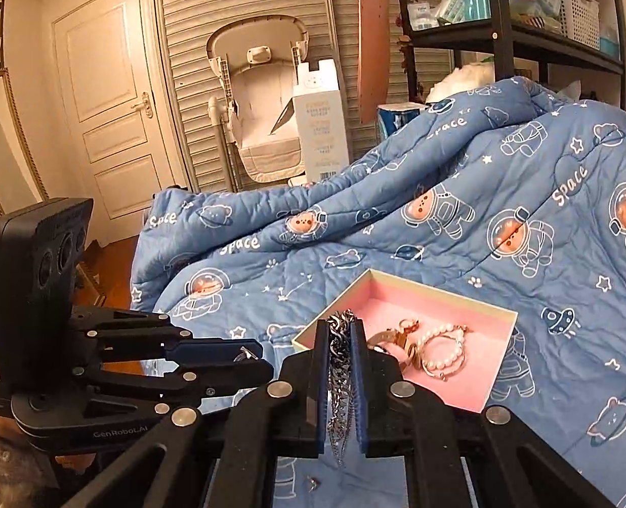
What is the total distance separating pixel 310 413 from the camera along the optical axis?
0.07m

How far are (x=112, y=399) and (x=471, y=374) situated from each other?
32.2cm

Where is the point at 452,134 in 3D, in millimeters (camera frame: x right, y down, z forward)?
(227, -198, 451)

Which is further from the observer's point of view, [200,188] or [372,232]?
[200,188]

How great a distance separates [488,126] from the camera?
1.459 feet

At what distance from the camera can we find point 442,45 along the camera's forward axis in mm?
792

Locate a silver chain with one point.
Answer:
[341, 356]

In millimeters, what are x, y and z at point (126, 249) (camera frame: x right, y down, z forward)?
(-1451, -24, 2111)

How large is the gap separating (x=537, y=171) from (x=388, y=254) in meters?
0.27

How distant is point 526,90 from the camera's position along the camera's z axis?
48.5 centimetres

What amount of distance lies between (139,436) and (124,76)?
2.41m

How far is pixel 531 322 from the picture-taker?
12.41 inches

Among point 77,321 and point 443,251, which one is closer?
point 77,321

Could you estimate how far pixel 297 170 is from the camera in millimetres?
1384

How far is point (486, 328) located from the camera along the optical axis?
0.32 metres

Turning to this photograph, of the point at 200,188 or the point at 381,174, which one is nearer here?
the point at 381,174

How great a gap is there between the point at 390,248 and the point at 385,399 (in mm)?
435

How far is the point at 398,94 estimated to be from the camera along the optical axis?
1.39m
